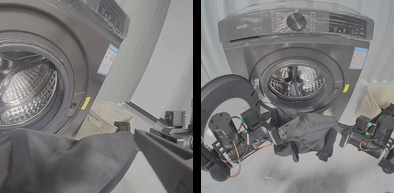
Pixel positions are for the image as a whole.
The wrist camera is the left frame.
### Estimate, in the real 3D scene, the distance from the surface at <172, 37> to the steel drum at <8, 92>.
approx. 2725 mm

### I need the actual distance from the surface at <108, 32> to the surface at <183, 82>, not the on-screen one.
approx. 2400 mm

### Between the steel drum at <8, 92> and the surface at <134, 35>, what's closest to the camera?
the steel drum at <8, 92>

